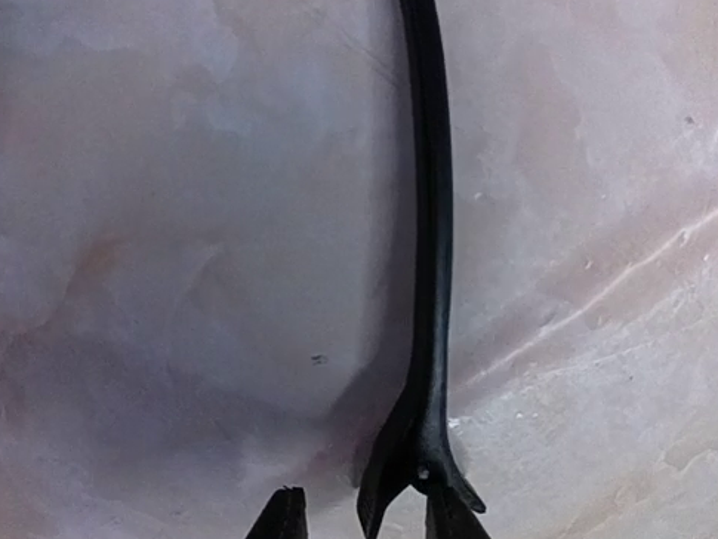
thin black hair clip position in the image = x=430, y=191
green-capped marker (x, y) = not visible
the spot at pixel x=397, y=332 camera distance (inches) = 4
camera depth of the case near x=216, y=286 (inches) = case not found
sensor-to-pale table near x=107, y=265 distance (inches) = 4
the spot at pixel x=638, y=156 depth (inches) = 4
